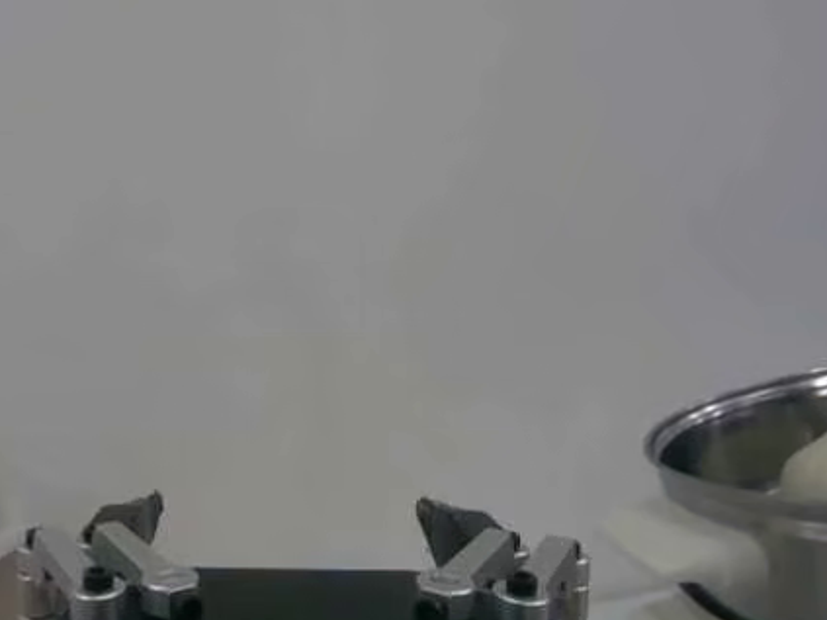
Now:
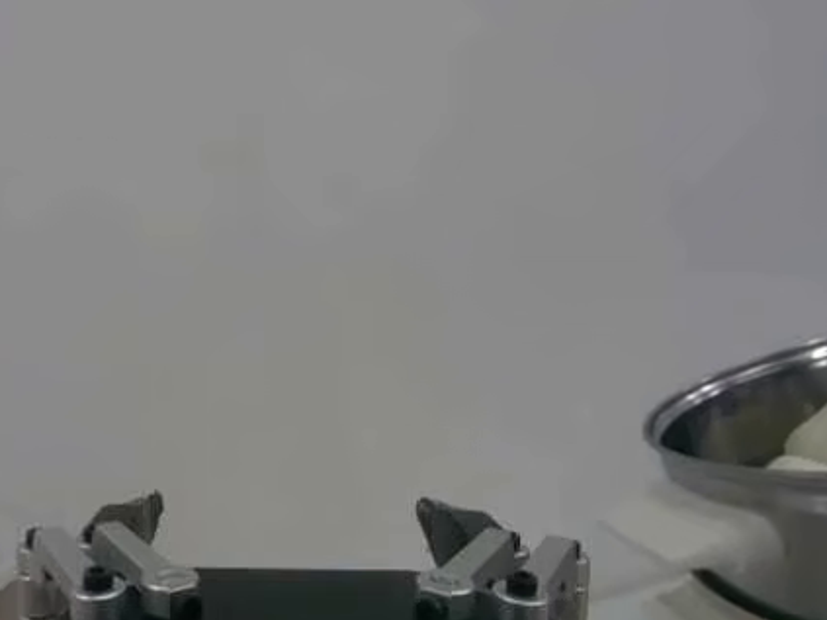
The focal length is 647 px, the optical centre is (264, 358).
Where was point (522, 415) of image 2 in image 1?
[528, 420]
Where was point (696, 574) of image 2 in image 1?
[684, 587]
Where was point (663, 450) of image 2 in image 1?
[662, 467]
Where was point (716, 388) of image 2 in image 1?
[719, 409]
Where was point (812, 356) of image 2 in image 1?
[815, 384]
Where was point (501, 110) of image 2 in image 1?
[530, 118]
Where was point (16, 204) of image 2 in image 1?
[45, 179]
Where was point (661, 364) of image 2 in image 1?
[669, 380]
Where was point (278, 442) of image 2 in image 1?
[286, 430]
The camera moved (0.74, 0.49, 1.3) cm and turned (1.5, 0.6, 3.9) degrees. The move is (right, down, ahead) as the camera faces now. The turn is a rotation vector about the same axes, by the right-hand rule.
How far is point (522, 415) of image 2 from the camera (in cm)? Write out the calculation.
In image 1: (528, 420)
Lens distortion: small
Without the rotation = (528, 420) rotated by (-1.5, -0.6, -3.9) degrees = (525, 419)
Parallax in y = 419 − 415 = 4 px, too small to triangulate
Depth by eye ≈ 62.0 cm
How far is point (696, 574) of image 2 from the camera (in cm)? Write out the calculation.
In image 1: (684, 587)
Lens distortion: small
Without the rotation = (684, 587) rotated by (-1.5, -0.6, -3.9) degrees = (693, 576)
Parallax in x = 693 − 696 = -3 px, too small to triangulate
Depth by eye ≈ 33.3 cm
